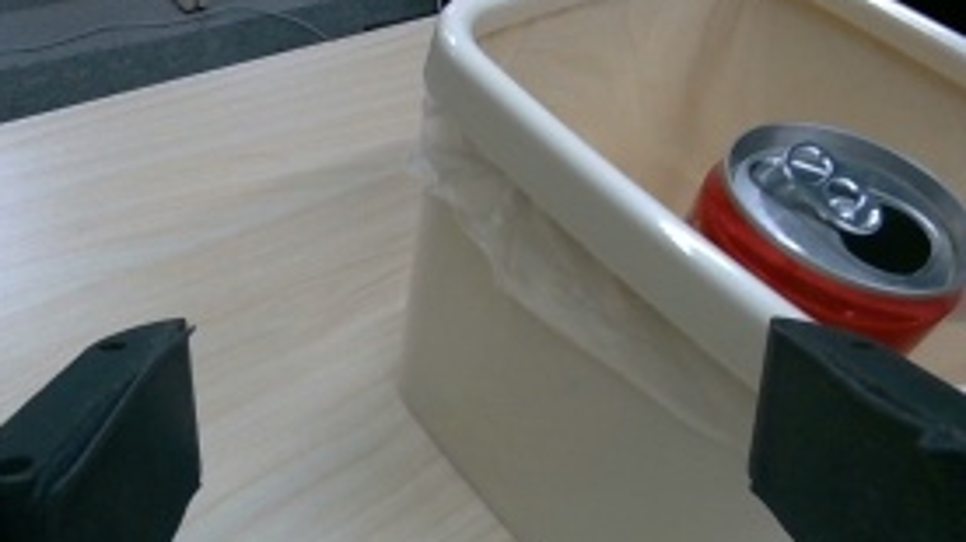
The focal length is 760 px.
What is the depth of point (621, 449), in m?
0.196
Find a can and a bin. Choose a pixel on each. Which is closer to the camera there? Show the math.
Can: at (838, 222), depth ≈ 15.6 cm
Bin: at (624, 57), depth ≈ 26.4 cm
Comparison: 15.6 < 26.4
Closer to the camera: can
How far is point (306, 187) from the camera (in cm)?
36.7
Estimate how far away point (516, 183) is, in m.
0.178
